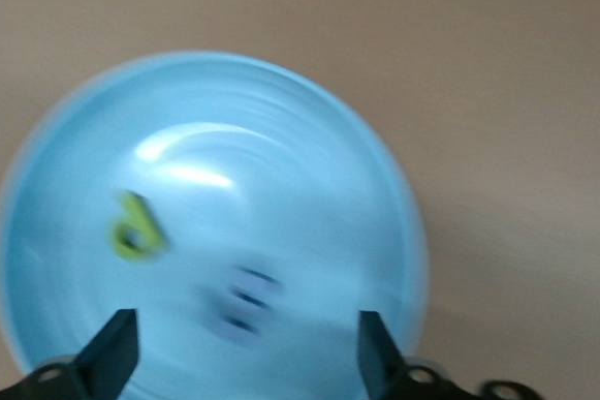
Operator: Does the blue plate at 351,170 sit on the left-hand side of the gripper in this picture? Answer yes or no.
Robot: No.
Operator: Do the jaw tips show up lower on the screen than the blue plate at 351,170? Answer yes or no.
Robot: Yes.
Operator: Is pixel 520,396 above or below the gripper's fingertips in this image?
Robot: Below.
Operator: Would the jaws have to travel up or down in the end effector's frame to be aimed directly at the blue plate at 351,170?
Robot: Up.
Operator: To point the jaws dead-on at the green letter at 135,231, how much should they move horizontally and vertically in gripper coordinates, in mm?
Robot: 60 mm to the left / 35 mm up.
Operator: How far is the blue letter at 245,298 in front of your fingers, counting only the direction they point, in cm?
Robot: 4.0 cm.
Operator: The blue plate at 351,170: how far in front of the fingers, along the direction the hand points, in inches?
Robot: 1.4 in.
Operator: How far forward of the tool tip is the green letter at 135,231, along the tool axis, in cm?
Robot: 4.3 cm.
